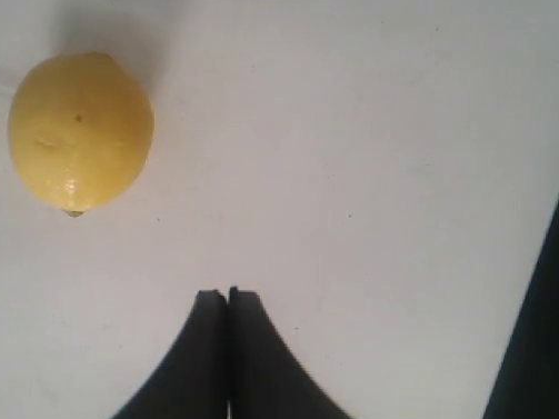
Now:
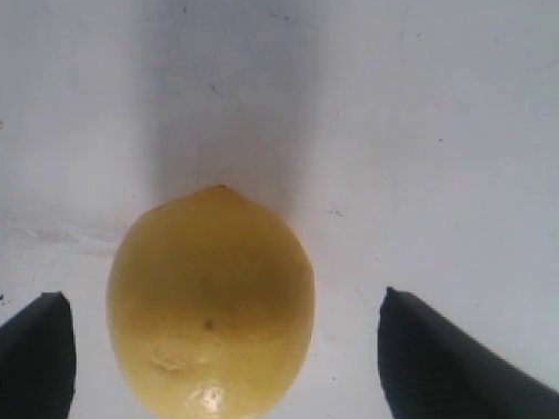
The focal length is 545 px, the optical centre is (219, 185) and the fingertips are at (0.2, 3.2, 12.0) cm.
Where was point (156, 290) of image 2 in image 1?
[48, 93]
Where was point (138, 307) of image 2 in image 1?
[33, 103]
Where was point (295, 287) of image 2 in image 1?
[140, 119]
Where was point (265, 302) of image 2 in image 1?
[119, 116]
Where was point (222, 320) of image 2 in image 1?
[89, 119]
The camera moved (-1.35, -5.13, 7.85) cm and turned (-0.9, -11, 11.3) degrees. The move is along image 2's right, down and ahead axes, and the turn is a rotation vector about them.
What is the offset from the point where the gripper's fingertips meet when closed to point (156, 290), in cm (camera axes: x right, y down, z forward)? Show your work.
In image 1: (48, 93)
Lens distortion: small
With the camera's turn undone = (48, 93) rotated by (0.9, 11, -11.3) degrees = (142, 112)
Shift in y = 112 - 290 = -178 px
Pixels from centre = 112 - 185 = -73 px
Depth = (focal length * move down - pixels from centre * move ahead) / shift = (545 * (-5.13) - (-73) * 7.85) / (-178) = (-2795.85 - (-573.05)) / (-178) = -2222.8 / (-178) = 12.5 cm
Right of the camera = (x - centre x) * depth / focal length = (156 - 219) * 12.5 / 545 = -1.4 cm
Down from the camera = (y - centre y) * depth / focal length = (290 - 185) * 12.5 / 545 = 2.4 cm
From the fingertips = (right, down, depth) - fingertips = (-1.4, 2.4, 12.5) - (0.2, 3.2, 12.0) = (-1.6, -0.8, 0.5) cm
Is that point where the fingertips would close? maybe
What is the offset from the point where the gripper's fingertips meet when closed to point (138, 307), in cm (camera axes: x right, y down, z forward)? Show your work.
In image 1: (33, 103)
Lens distortion: small
With the camera's turn undone = (33, 103) rotated by (0.9, 11, -11.3) degrees = (131, 125)
Shift in y = 125 - 307 = -182 px
Pixels from centre = 125 - 185 = -60 px
Depth = (focal length * move down - pixels from centre * move ahead) / shift = (545 * (-5.13) - (-60) * 7.85) / (-182) = (-2795.85 - (-471)) / (-182) = -2324.85 / (-182) = 12.8 cm
Right of the camera = (x - centre x) * depth / focal length = (138 - 219) * 12.8 / 545 = -1.9 cm
Down from the camera = (y - centre y) * depth / focal length = (307 - 185) * 12.8 / 545 = 2.9 cm
From the fingertips = (right, down, depth) - fingertips = (-1.9, 2.9, 12.8) - (0.2, 3.2, 12.0) = (-2.1, -0.3, 0.8) cm
Is that point where the fingertips would close? maybe
